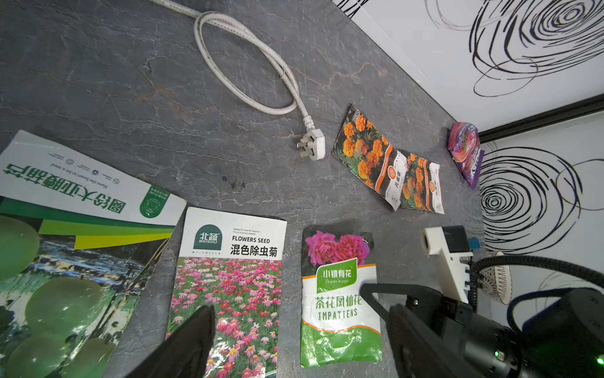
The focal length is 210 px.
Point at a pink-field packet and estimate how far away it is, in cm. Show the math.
Position in the image: (229, 266)
Edge pixels: (174, 289), (280, 302)
Size in pixels = sqrt((280 - 174)**2 + (302 - 289)**2) = 107 px
Physical size ~ 10.8 cm
Distance from the camera = focal length * physical size / size in pixels = 210 * 10.8 / 107 = 21.2 cm
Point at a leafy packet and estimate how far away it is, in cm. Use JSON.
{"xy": [340, 322], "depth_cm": 26.4}
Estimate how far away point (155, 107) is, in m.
0.201
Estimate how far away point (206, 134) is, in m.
0.223
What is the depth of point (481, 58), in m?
0.491
